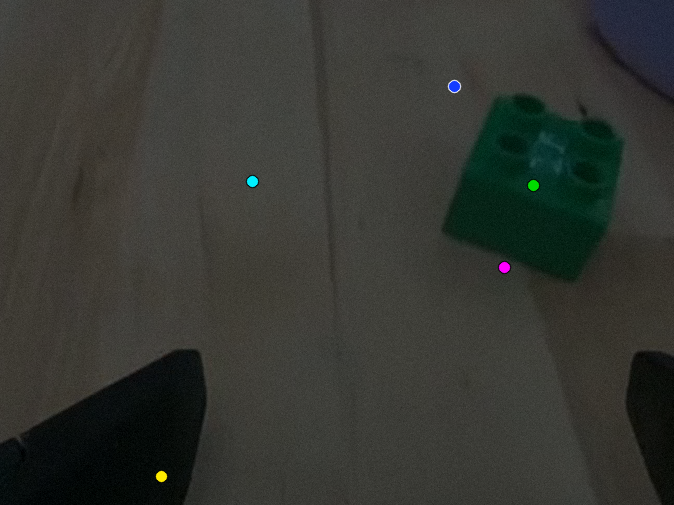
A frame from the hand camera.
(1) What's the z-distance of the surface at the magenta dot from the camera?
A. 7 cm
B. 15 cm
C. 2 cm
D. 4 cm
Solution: B
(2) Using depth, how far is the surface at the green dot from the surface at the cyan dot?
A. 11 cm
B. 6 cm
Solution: B
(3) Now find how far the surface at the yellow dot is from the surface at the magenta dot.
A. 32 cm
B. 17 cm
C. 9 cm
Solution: C
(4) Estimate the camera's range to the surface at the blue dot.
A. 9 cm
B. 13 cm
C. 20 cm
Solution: C
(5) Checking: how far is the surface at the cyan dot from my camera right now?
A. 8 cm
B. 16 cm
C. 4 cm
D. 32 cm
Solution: B
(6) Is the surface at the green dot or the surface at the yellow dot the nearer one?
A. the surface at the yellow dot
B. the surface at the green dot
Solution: A
